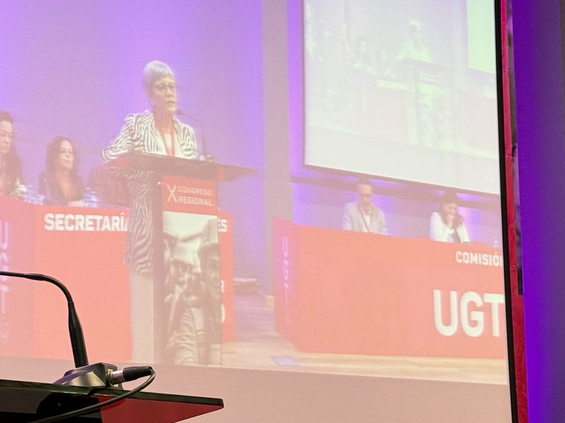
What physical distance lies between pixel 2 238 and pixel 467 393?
95.0 inches

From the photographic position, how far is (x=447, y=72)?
6.53 m

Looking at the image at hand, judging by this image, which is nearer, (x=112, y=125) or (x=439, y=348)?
(x=112, y=125)

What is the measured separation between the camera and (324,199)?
5.94 meters

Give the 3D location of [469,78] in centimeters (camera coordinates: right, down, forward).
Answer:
(87, -63, 661)

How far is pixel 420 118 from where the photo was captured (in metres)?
6.37

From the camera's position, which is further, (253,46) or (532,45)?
(532,45)

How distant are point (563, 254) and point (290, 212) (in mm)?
1586

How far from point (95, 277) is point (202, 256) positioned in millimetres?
516

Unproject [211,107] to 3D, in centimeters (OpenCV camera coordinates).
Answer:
(-29, -43, 563)

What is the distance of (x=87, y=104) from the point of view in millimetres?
5247

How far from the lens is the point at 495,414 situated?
21.0ft

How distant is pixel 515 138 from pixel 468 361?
4.15ft

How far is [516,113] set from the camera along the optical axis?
7003 millimetres

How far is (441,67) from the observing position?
651 centimetres

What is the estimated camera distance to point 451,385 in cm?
623

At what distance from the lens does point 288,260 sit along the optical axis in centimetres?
577

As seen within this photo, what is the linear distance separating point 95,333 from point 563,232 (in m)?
2.63

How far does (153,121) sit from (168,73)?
0.22 m

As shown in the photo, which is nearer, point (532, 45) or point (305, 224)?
point (305, 224)

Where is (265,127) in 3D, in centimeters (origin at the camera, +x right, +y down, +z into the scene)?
(-7, -35, 579)
